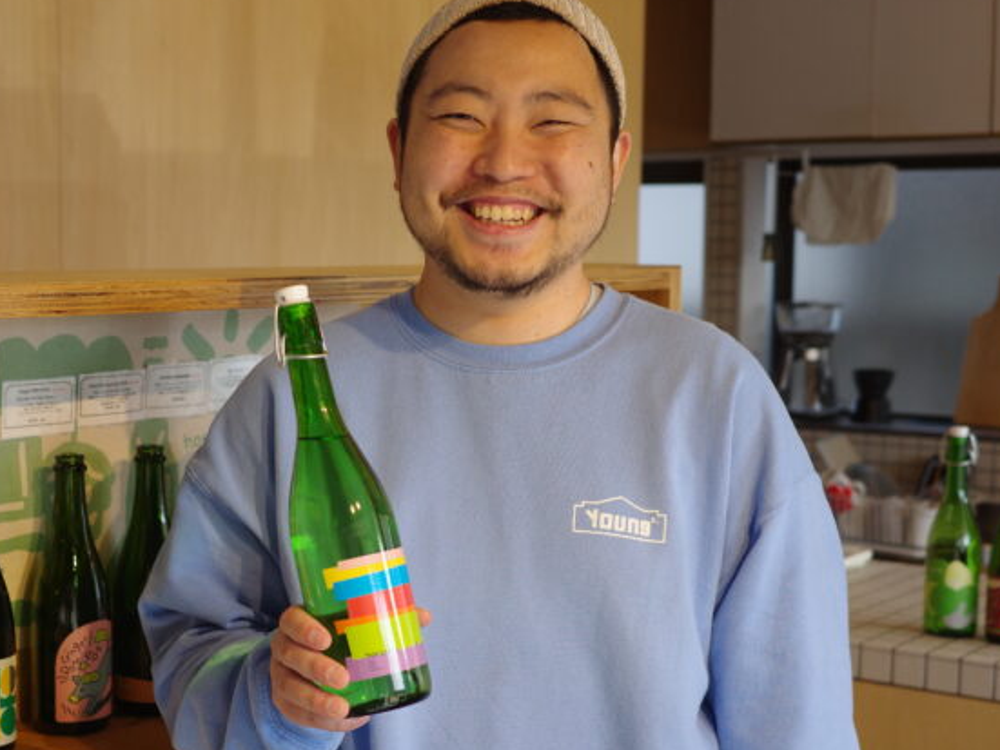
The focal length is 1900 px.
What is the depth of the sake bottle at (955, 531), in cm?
287.1
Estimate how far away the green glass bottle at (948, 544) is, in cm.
287.1
